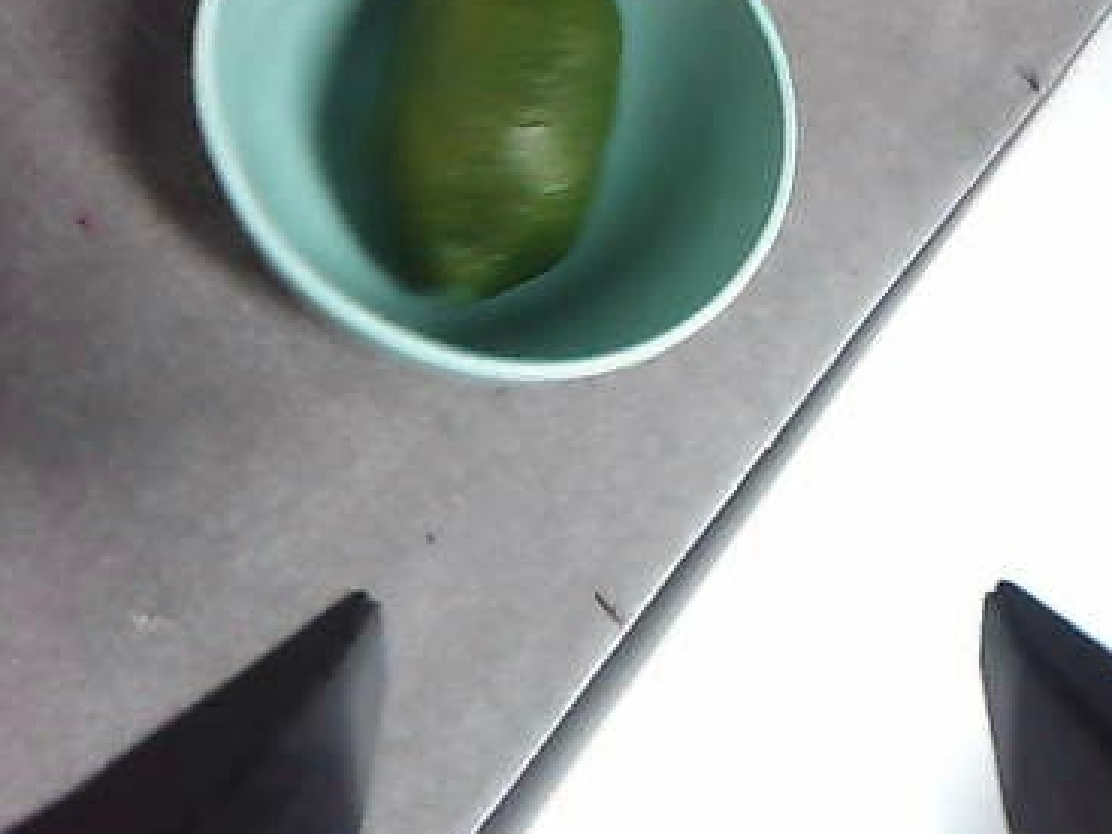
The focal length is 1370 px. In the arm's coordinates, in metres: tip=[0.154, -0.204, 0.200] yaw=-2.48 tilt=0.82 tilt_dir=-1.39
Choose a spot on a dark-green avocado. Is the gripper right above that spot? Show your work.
Dark-green avocado: pixel (488, 110)
Going straight down, the gripper lands at: (289, 725)
Offset right in the picture: about 0.019 m
Offset up in the picture: about 0.118 m
Picture right, in the arm's axes = (cos(yaw), sin(yaw)) = (cos(-2.48), sin(-2.48)) = (-0.789, -0.614)
Picture up, in the arm's axes = (-sin(yaw), cos(yaw)) = (0.614, -0.789)
Move = offset right * picture right + offset up * picture up = 0.019 * (-0.789, -0.614) + 0.118 * (0.614, -0.789) = (0.057, -0.105) m
New position = tip + move = (0.154, -0.204) + (0.057, -0.105) = (0.211, -0.309) m
Length of the move = sqrt(0.057^2 + (-0.105)^2) = 0.119 m
Lined up (within 0.02 m)? 0.119 >= 0.02, so no
